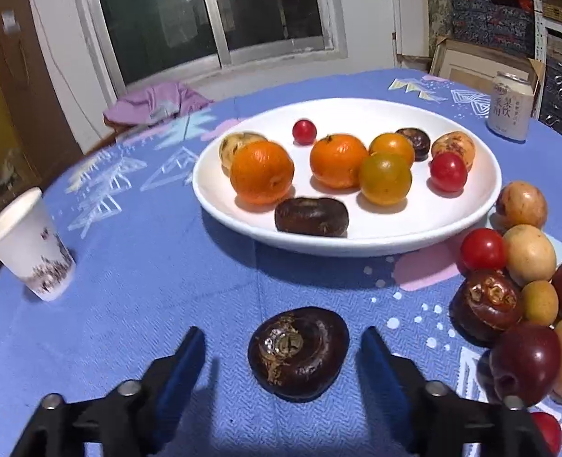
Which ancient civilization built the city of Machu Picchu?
Machu Picchu was built by the Inca.
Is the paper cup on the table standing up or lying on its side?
The paper cup is standing upright.
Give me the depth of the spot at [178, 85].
~91.4cm
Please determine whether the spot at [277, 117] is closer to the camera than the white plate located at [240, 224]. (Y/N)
N
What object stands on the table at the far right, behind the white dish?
It is a light-coloured drink can.
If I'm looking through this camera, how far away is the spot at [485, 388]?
~9.5cm
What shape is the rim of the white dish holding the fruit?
Oval or round
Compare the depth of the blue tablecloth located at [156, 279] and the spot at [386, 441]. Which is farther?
the blue tablecloth located at [156, 279]
